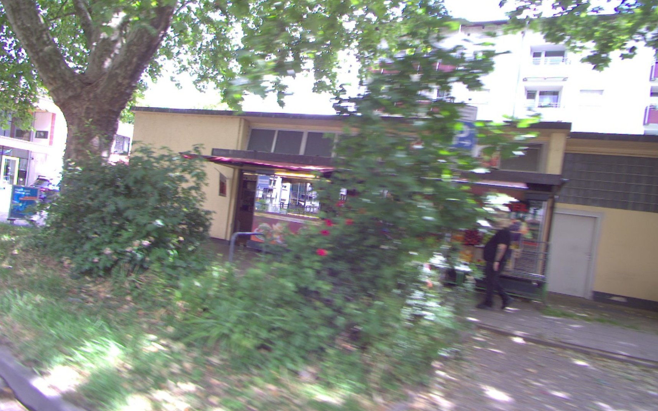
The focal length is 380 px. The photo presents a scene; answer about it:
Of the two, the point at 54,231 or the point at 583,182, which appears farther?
the point at 583,182

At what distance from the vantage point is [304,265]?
13.4 feet

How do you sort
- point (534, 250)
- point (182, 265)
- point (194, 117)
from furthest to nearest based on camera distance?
point (194, 117), point (534, 250), point (182, 265)

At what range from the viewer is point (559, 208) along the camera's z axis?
9.79 meters

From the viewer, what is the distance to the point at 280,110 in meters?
3.54

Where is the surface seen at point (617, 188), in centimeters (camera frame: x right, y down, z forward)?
(702, -38, 941)

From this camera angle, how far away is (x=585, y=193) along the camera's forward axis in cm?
965

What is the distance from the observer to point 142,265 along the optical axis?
5218 millimetres

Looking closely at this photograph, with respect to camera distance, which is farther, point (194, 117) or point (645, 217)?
point (194, 117)

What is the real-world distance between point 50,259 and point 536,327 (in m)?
7.69

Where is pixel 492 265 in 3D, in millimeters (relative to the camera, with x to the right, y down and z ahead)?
(2973, 1051, 6930)

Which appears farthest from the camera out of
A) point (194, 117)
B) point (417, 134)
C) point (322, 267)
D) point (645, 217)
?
point (194, 117)

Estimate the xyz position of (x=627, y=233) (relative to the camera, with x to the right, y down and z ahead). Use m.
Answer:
(7.18, 0.65, 9.27)

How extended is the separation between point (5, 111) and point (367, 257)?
15.4 metres

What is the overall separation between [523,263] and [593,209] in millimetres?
2755

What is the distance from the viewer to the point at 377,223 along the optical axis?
4144 millimetres

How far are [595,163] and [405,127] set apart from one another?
8329 mm

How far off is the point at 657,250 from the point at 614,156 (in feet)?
7.66

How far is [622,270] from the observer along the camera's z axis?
30.3 ft

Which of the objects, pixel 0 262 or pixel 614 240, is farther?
pixel 614 240

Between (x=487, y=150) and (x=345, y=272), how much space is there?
6.78ft

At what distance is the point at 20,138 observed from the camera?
115ft

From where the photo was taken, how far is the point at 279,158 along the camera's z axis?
10.4m
